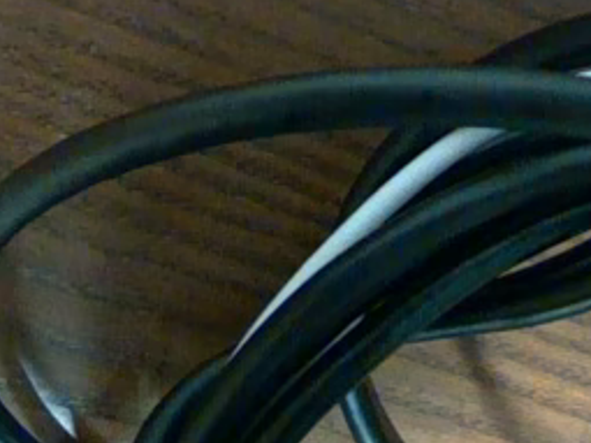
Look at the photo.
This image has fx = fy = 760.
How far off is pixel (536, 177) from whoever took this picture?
8.7 centimeters.

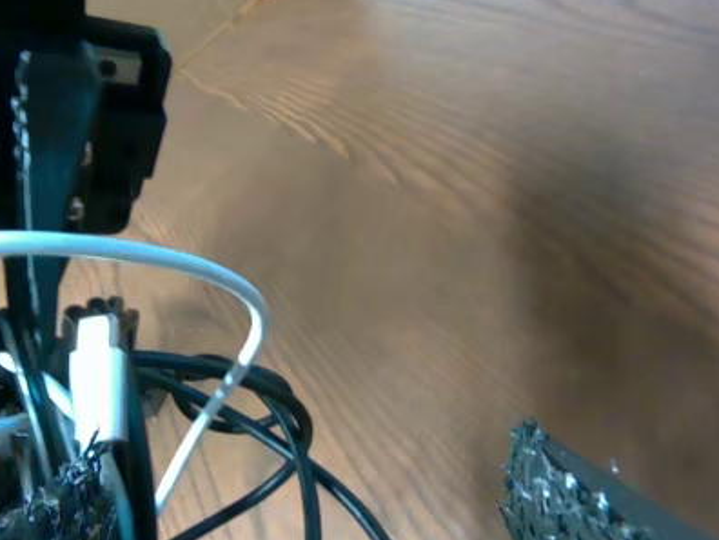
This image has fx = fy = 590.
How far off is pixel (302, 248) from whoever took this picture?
49.4 centimeters.

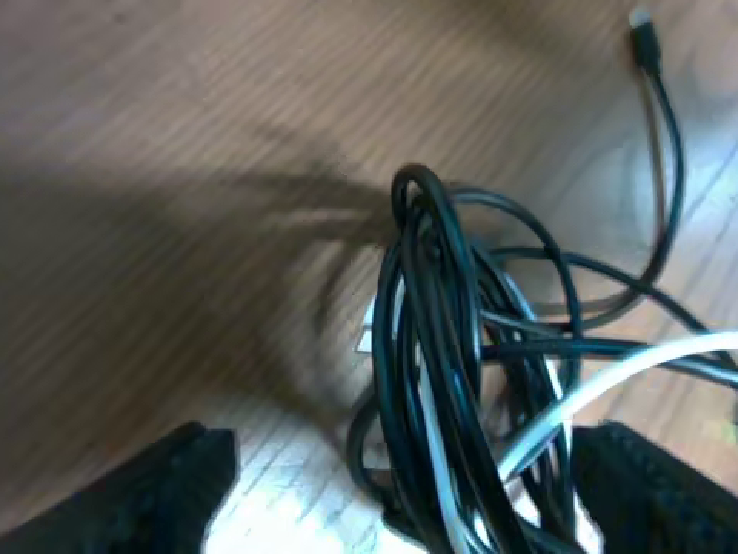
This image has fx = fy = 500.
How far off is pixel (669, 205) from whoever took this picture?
23.3 centimeters.

